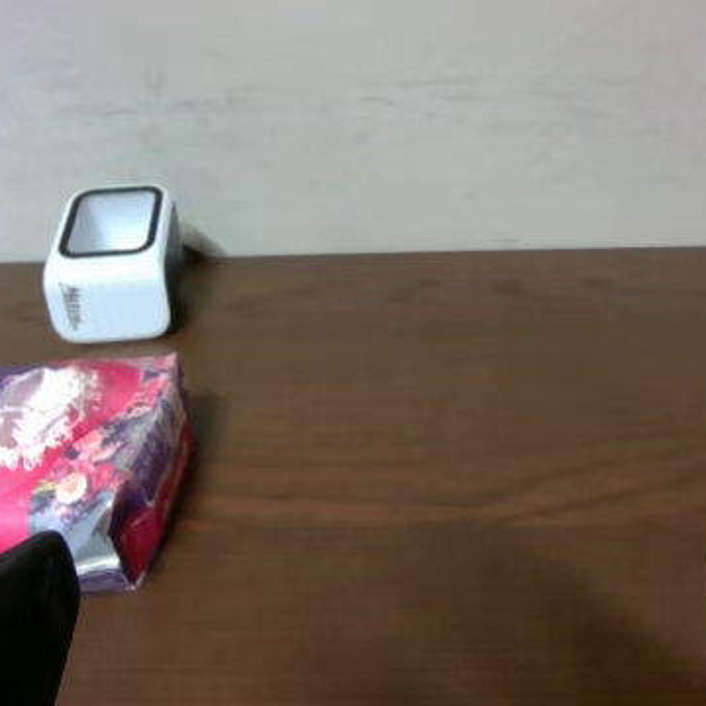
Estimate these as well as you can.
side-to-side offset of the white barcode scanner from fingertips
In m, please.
0.197 m left

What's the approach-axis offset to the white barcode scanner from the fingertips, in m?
Approximately 0.377 m

